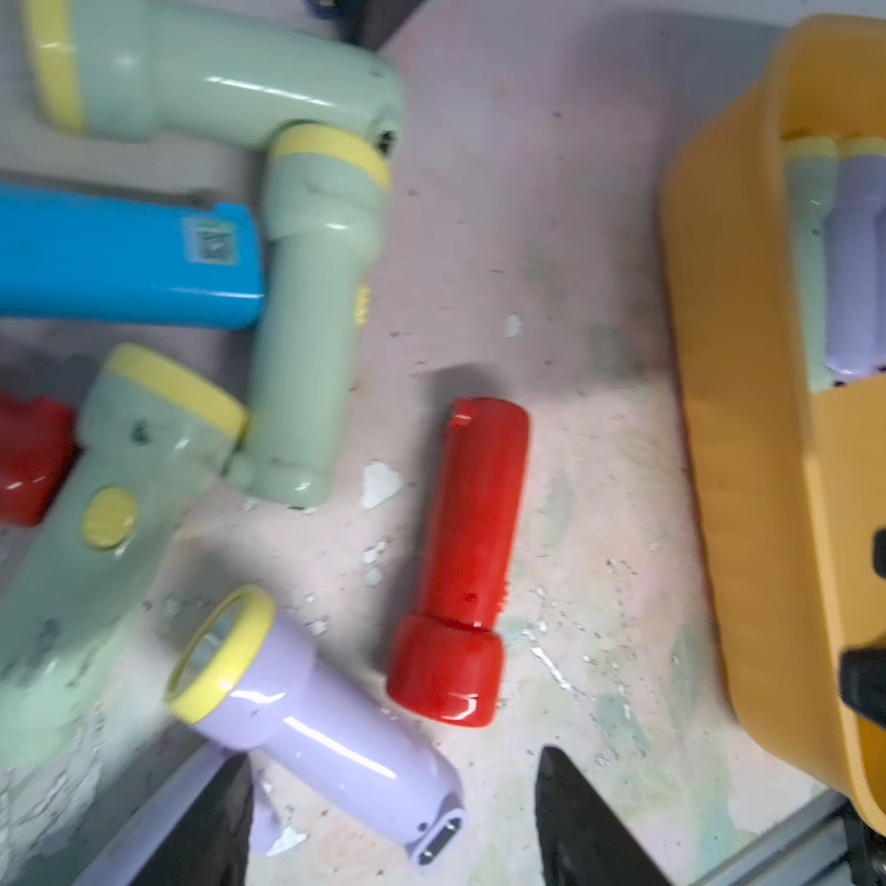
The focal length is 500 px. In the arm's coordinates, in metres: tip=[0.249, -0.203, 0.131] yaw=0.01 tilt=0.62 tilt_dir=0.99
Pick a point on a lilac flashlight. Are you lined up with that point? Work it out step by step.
Lilac flashlight: pixel (308, 720)
Going straight down, the gripper lands at: (305, 637)
Offset right in the picture ≈ 0.001 m
Offset up in the picture ≈ -0.026 m
Picture right, in the arm's axes = (cos(yaw), sin(yaw)) = (cos(0.01), sin(0.01)) = (1.000, 0.010)
Picture up, in the arm's axes = (-sin(yaw), cos(yaw)) = (-0.010, 1.000)
Move = offset right * picture right + offset up * picture up = 0.001 * (1.000, 0.010) + (-0.026) * (-0.010, 1.000) = (0.001, -0.026) m
Goal = tip + move = (0.249, -0.203) + (0.001, -0.026) = (0.250, -0.229) m
Distance to move = sqrt(0.001^2 + (-0.026)^2) = 0.026 m
Lined up (within 0.02 m)? 0.026 >= 0.02, so no
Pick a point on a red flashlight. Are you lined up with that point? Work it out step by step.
Red flashlight: pixel (455, 560)
Going straight down, the gripper lands at: (305, 637)
Offset right in the picture ≈ 0.059 m
Offset up in the picture ≈ 0.021 m
Picture right, in the arm's axes = (cos(yaw), sin(yaw)) = (cos(0.01), sin(0.01)) = (1.000, 0.010)
Picture up, in the arm's axes = (-sin(yaw), cos(yaw)) = (-0.010, 1.000)
Move = offset right * picture right + offset up * picture up = 0.059 * (1.000, 0.010) + 0.021 * (-0.010, 1.000) = (0.059, 0.022) m
Goal = tip + move = (0.249, -0.203) + (0.059, 0.022) = (0.308, -0.181) m
Distance to move = sqrt(0.059^2 + 0.022^2) = 0.063 m
Lined up (within 0.02 m)? 0.063 >= 0.02, so no
